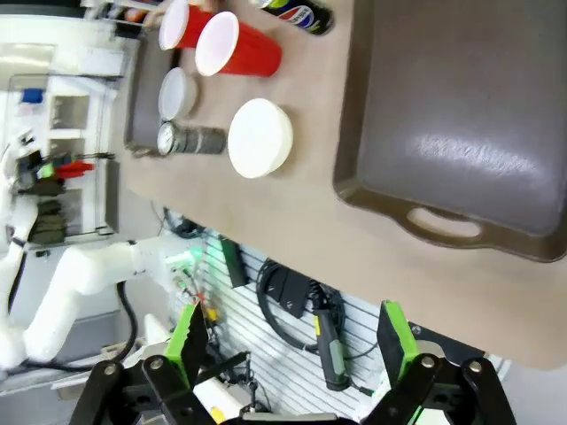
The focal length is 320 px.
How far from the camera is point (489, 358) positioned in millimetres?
407

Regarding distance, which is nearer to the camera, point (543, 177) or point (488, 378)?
point (488, 378)

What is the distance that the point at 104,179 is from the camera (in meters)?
3.523

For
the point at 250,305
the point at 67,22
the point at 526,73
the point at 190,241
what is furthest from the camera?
the point at 67,22

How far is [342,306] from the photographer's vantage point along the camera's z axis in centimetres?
60.9

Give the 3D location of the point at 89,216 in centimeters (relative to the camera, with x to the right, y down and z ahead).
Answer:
(-243.6, -3.9, 350.3)

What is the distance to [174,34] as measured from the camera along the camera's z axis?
491 millimetres

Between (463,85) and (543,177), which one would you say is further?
(463,85)

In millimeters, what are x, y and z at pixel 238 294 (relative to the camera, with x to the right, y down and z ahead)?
(-121, 199, 833)

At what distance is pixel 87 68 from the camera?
2803mm

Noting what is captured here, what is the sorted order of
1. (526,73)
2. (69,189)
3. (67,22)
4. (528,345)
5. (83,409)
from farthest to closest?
(69,189), (67,22), (528,345), (526,73), (83,409)

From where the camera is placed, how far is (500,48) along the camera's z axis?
0.812 ft

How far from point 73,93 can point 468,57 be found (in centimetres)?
380.5

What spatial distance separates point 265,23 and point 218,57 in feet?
0.483

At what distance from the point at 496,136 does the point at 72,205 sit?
4.106 metres

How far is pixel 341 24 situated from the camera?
0.384 meters

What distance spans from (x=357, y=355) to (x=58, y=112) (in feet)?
12.197

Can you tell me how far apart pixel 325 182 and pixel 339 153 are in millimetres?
60

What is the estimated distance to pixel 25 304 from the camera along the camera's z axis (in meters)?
2.935

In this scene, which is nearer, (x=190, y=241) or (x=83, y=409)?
(x=83, y=409)

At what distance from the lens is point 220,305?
35.43 inches

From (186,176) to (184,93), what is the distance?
0.617 feet

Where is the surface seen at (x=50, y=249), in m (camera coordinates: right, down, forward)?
(-2.766, 0.349, 3.078)
